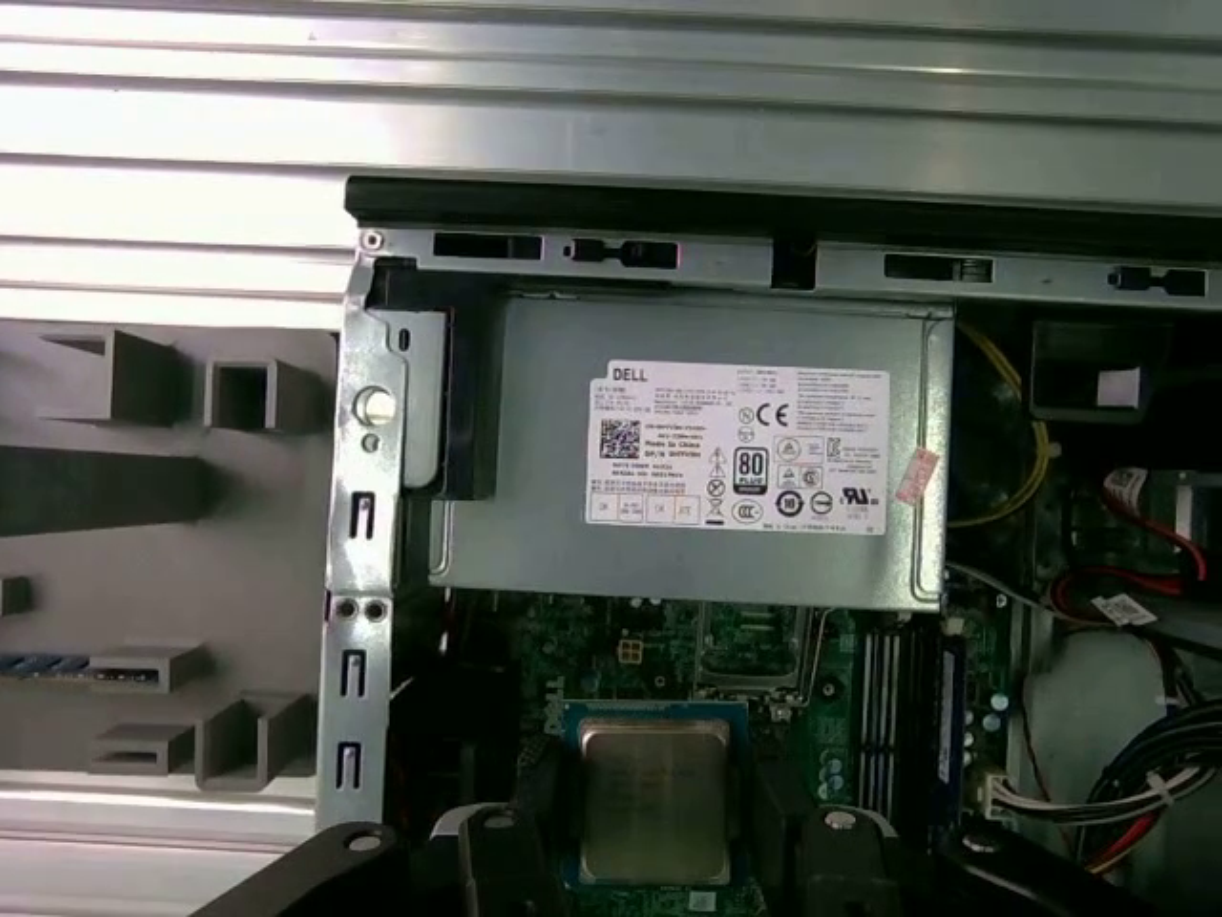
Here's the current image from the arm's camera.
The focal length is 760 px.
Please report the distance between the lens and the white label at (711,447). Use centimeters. about 19.5 cm
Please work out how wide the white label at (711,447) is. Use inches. about 1.7 in
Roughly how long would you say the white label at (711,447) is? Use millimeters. about 77 mm
